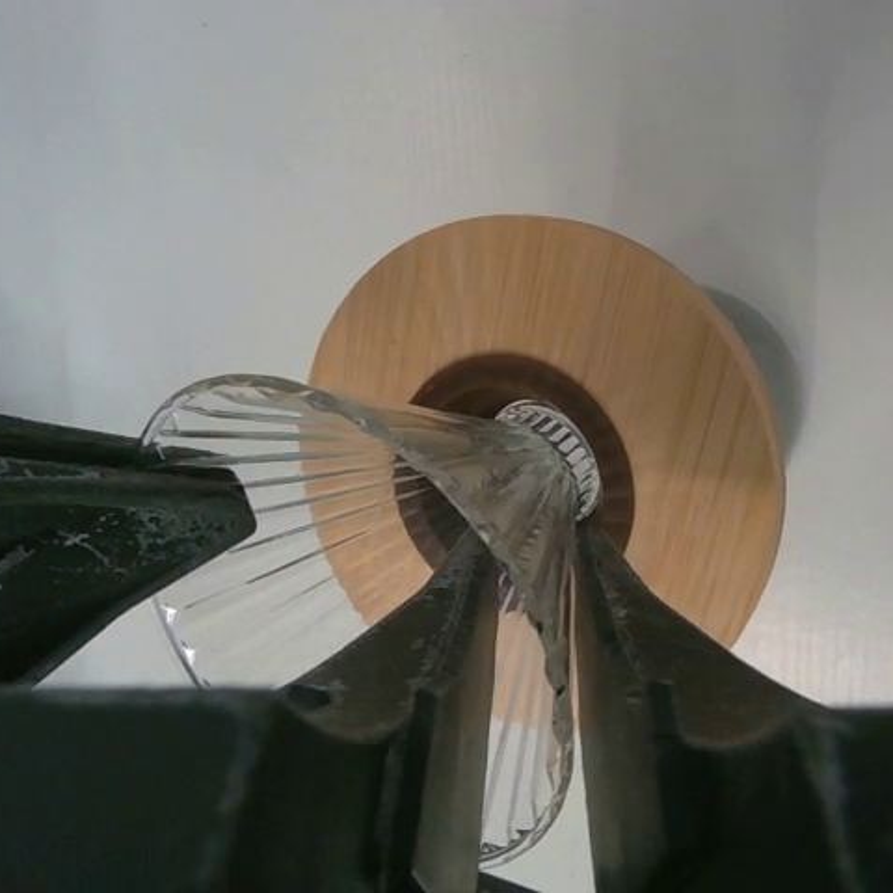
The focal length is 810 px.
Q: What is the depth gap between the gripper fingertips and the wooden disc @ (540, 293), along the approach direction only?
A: Approx. 5.0 cm
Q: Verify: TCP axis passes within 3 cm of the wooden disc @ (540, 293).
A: Yep
